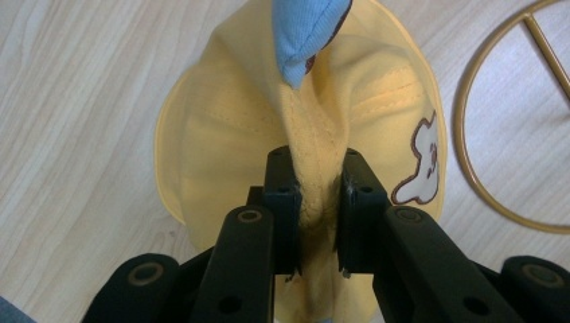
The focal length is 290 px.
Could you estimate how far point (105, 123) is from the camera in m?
0.221

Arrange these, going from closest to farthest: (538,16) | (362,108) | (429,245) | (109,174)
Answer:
1. (429,245)
2. (362,108)
3. (538,16)
4. (109,174)

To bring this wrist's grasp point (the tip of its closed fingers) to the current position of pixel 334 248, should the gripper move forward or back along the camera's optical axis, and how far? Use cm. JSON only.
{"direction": "back", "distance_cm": 2.2}

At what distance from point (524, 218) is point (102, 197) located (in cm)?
31.3

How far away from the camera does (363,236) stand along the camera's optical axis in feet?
0.263

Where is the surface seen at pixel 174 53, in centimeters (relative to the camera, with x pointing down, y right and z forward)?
(-7.8, -8.0, 20.9)

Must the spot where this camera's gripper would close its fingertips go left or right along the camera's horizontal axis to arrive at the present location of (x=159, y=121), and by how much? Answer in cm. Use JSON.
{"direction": "left", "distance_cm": 10.2}

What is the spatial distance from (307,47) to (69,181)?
0.769 feet

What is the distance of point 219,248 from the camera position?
6.2cm

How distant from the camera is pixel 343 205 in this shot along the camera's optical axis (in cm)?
8.5

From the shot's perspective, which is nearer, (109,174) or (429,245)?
(429,245)

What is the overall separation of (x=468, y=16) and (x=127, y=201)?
27.7cm

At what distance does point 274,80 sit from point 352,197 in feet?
0.144

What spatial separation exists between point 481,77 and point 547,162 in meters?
0.074

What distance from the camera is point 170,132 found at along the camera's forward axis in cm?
20.8

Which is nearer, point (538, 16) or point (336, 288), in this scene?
point (336, 288)

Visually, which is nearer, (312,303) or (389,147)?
(312,303)

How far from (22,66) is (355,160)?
0.867ft

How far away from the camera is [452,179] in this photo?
0.669 feet

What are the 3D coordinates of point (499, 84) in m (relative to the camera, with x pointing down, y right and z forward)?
(-0.052, 0.143, 0.193)

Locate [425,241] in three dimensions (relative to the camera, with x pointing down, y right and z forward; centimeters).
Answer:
(1.7, 3.0, 6.3)

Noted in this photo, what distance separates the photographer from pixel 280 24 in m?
0.085

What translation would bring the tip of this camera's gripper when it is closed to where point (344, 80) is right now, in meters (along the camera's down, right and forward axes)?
(-0.034, 0.013, 0.002)

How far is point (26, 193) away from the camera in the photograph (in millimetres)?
235

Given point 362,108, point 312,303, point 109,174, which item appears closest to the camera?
point 312,303

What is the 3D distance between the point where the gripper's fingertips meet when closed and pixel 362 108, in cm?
3.6

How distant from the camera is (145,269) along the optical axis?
5.9cm
